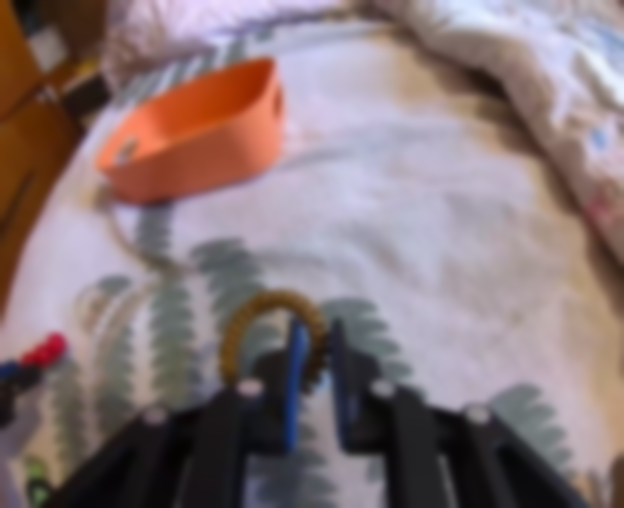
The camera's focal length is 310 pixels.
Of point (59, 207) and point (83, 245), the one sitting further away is point (59, 207).
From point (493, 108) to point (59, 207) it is 57.2 cm.
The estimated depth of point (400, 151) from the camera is 26.4 cm.
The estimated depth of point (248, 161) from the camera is 25.6 cm.
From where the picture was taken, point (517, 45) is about 22.5 cm away.
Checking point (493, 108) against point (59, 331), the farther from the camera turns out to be point (493, 108).
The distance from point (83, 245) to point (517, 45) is 52.6 cm.
